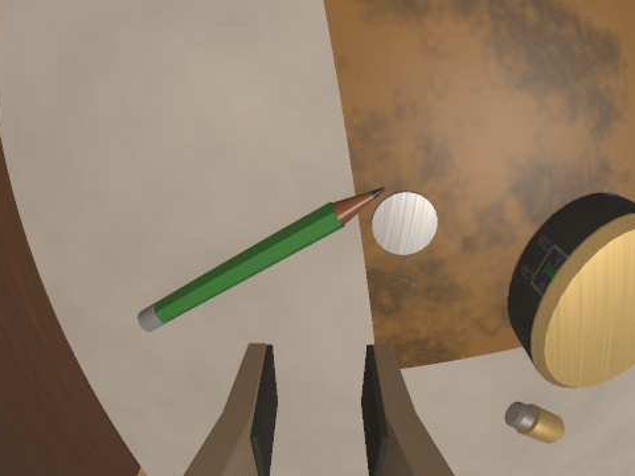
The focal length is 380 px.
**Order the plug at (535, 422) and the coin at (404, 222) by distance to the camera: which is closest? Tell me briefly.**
Should be the coin.

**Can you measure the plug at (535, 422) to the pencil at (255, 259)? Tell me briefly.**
About 0.172 metres.

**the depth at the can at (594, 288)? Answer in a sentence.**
The depth is 0.110 metres.

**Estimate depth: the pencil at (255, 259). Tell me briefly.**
Close to 0.140 metres.

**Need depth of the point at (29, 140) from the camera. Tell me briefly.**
Around 0.136 metres.

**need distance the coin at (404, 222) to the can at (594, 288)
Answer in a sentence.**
They're about 0.078 metres apart.

